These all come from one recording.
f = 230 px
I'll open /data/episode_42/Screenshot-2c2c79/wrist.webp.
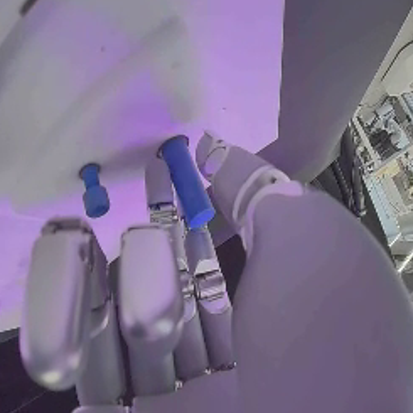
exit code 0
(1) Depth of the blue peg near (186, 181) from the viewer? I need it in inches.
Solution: The blue peg near (186, 181) sits about 5.2 inches away.
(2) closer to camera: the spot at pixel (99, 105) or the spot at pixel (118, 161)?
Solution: The nearer one is the spot at pixel (99, 105).
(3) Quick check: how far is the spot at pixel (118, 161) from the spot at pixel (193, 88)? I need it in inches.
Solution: approx 2.1 inches
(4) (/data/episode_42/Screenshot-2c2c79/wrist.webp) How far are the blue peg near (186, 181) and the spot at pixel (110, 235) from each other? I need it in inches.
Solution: Around 4.1 inches.
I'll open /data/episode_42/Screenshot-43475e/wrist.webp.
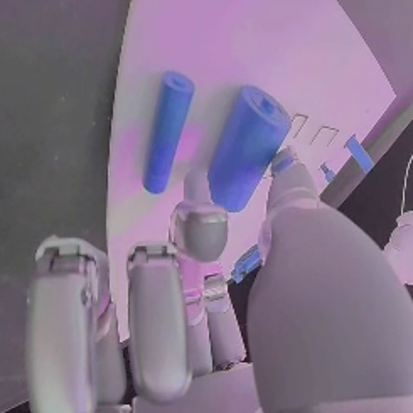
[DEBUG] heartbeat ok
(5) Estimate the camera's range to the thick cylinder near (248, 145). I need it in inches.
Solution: It's about 4.7 inches away.
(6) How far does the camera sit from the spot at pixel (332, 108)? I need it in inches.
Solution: Its depth is about 7.6 inches.
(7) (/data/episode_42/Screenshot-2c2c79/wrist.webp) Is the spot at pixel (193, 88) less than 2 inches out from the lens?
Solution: No
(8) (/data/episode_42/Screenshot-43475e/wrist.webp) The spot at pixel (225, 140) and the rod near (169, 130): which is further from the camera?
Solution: The farther one is the spot at pixel (225, 140).
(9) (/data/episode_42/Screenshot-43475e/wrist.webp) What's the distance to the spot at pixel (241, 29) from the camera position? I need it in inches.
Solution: Somewhere near 3.8 inches.
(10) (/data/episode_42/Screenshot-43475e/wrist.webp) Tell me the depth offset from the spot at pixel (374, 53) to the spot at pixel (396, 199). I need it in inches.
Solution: Roughly 16.0 inches farther from the camera.
